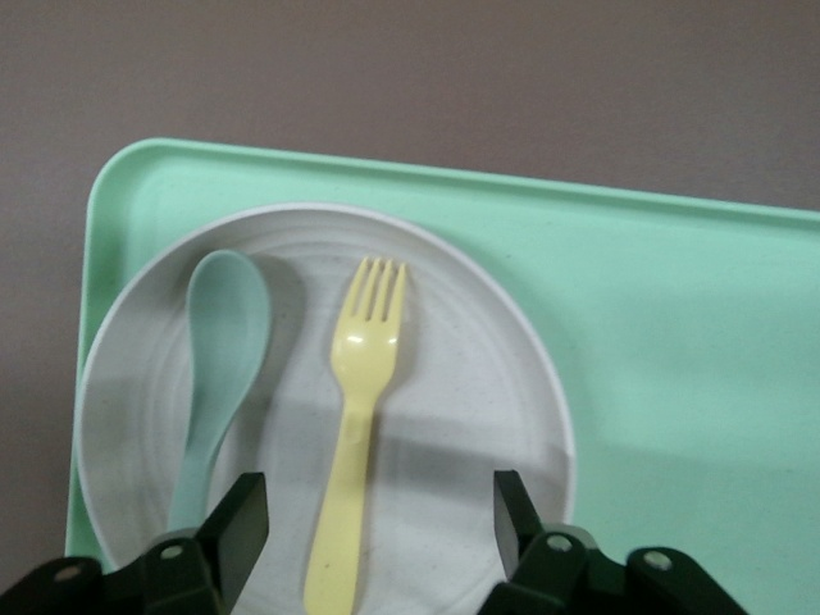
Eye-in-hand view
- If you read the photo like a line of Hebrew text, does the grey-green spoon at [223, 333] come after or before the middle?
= after
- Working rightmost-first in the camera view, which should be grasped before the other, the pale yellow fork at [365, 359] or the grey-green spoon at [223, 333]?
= the pale yellow fork
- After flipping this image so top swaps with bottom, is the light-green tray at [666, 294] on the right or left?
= right
